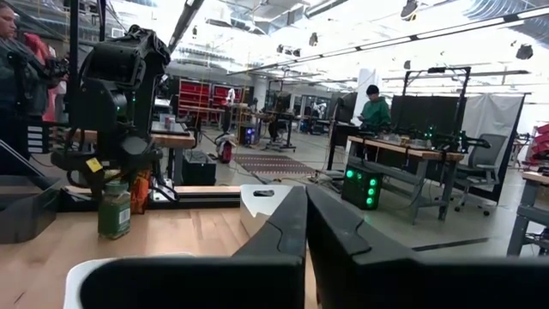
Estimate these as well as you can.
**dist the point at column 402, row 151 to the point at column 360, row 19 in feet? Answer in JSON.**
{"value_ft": 9.4}

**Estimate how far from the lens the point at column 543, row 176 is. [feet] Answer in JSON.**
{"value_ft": 7.5}

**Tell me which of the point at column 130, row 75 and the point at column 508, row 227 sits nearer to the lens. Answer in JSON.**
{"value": "point at column 130, row 75"}

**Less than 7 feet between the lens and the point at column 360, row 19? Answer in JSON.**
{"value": false}

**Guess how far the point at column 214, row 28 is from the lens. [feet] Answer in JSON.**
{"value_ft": 17.9}

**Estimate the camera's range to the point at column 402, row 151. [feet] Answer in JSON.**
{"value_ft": 10.7}

